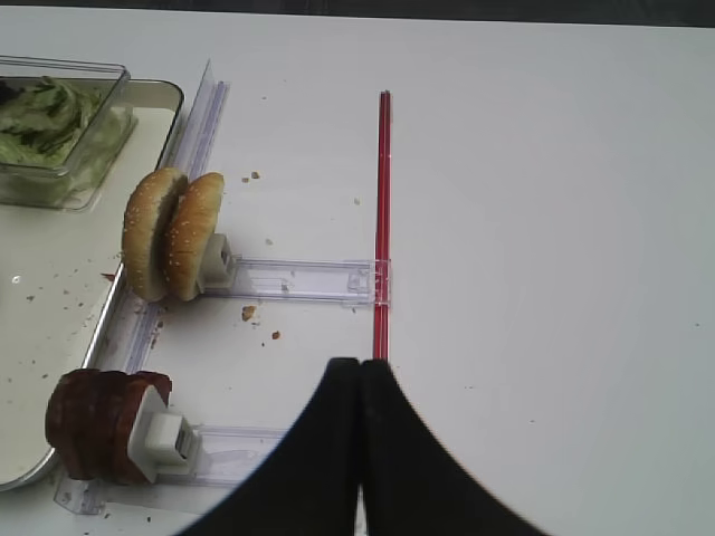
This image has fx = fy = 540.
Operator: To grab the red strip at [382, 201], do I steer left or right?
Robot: right
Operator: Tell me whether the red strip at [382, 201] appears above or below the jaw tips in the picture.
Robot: above
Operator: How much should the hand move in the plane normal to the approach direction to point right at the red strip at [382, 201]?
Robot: right 2.1 centimeters / down 6.0 centimeters
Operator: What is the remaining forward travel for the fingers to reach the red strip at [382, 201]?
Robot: approximately 33.2 centimeters
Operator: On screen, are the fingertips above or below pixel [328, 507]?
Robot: above
